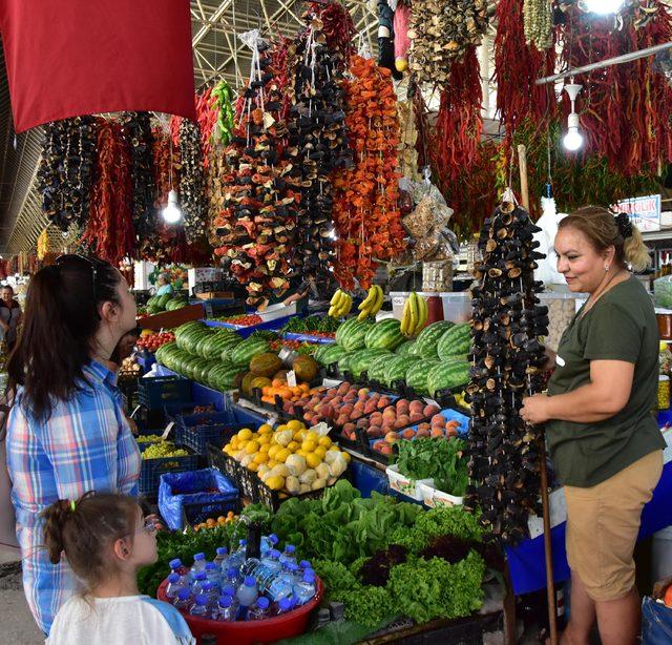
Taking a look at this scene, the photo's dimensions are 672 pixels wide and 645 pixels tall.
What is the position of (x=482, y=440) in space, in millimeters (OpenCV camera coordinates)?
(587, 474, 2336)

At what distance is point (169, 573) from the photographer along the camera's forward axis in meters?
2.20

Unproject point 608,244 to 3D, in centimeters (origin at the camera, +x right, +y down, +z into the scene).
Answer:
(99, -28, 211)

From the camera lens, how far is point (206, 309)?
9469 millimetres

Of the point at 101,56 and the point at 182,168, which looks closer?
the point at 101,56

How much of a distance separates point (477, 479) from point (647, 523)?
3.35ft

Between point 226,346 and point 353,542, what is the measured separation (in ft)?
13.9

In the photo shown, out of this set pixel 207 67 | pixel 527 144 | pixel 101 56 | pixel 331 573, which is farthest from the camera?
pixel 207 67

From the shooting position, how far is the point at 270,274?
247 cm

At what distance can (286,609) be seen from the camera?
6.13 feet

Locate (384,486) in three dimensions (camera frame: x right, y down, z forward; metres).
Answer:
(0.26, 0.88, 3.10)

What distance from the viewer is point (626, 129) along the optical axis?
3410 millimetres

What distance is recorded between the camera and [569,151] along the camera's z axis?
4188 mm

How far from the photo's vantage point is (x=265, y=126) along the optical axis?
252 centimetres

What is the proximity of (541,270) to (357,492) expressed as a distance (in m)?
1.94

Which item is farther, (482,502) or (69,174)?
(69,174)

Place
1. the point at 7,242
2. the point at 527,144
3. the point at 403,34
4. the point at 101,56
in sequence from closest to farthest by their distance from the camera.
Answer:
1. the point at 101,56
2. the point at 403,34
3. the point at 527,144
4. the point at 7,242

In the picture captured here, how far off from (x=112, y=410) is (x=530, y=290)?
5.04 ft

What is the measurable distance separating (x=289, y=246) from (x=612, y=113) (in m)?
2.19

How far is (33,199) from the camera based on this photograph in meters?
17.6

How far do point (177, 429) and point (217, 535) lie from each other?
239 centimetres

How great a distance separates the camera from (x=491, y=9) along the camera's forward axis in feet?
9.55

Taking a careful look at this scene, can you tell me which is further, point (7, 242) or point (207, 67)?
point (7, 242)
